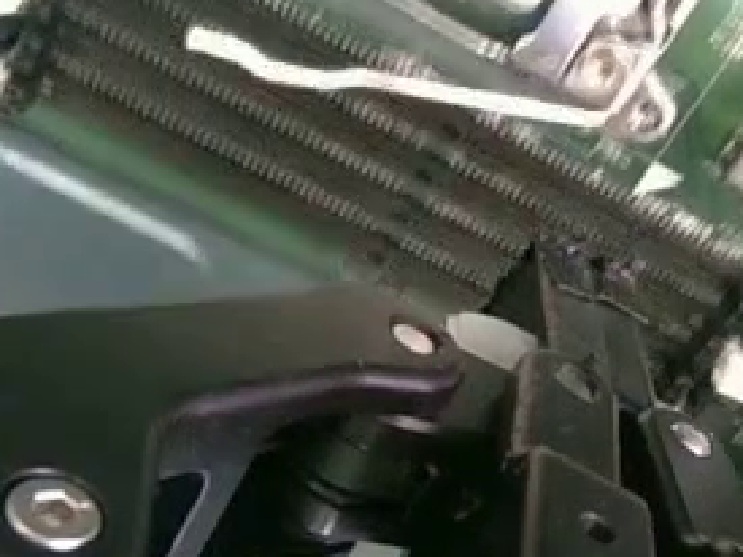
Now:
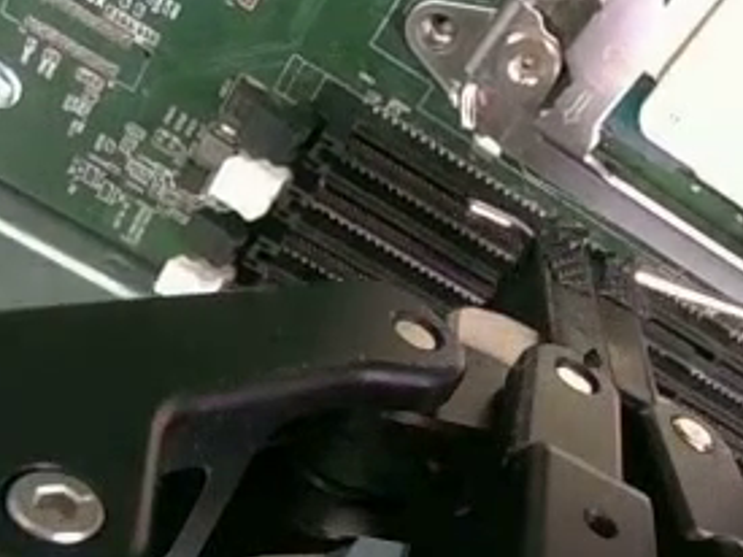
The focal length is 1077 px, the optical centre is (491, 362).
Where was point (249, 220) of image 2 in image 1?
[4, 14]
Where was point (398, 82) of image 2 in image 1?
out of view
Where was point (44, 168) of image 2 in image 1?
out of view
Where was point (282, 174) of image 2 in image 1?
out of view
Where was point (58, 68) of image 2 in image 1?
out of view
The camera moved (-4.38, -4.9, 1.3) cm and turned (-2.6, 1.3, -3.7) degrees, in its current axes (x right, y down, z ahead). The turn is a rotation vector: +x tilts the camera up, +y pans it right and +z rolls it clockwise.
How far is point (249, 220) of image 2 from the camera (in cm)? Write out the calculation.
Same point in image 1: (4, 14)
Lens distortion: small
With the camera's turn undone = (4, 14) rotated by (2.6, -1.3, 3.7) degrees = (-8, -77)
Parallax in y = -77 - 220 = -297 px
Pixels from centre = -77 - 362 = -439 px
Depth = (focal length * move down - pixels from centre * move ahead) / parallax = (1077 * (-4.9) - (-439) * 1.3) / (-297) = (-5277.3 - (-570.7)) / (-297) = -4706.6 / (-297) = 15.8 cm
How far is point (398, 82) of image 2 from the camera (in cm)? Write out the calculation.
Same point in image 1: out of view, so can't triangulate
Estimated depth ~ 15.8 cm
